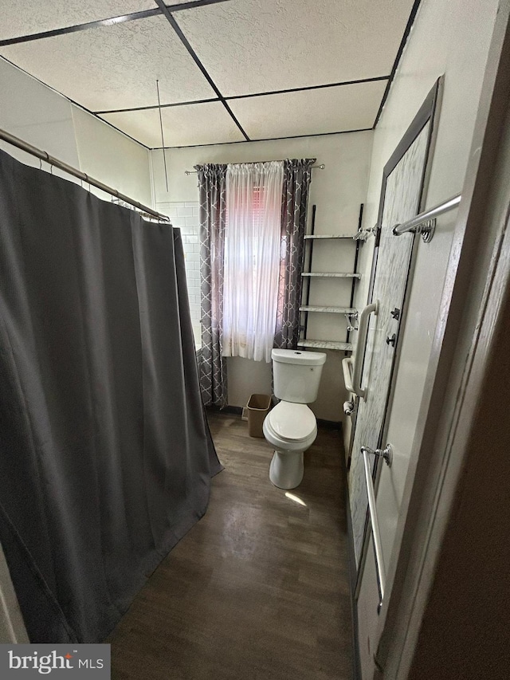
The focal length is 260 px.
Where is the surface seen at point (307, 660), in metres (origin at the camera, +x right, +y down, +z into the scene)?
(0.21, 1.27, 1.03)

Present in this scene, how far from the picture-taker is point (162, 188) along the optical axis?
2.46m

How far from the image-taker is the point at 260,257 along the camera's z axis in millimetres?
2252

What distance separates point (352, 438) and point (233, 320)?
1.39m

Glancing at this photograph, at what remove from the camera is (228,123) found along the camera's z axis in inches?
74.3

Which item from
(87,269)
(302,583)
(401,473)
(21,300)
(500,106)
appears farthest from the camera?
(302,583)

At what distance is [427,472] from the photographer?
1.21 ft

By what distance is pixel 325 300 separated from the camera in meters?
2.30

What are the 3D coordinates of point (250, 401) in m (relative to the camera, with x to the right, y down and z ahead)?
(-0.04, 0.60, 2.55)

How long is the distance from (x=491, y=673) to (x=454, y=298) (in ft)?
1.64

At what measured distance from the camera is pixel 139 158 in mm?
2277

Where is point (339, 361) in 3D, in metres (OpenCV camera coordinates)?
(0.78, 0.20, 2.38)

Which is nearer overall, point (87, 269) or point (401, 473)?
point (401, 473)

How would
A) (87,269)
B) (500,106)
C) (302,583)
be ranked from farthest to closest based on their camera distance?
(302,583), (87,269), (500,106)

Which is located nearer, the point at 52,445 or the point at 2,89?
the point at 52,445

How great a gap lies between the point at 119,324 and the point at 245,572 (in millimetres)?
1396

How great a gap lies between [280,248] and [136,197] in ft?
4.43

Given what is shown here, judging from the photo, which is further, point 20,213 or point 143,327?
point 143,327

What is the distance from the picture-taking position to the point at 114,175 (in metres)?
2.04

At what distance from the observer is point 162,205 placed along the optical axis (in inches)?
98.4

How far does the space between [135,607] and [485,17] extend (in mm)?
2187

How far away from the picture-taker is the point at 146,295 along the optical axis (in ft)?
4.38

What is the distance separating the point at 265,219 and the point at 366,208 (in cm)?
79
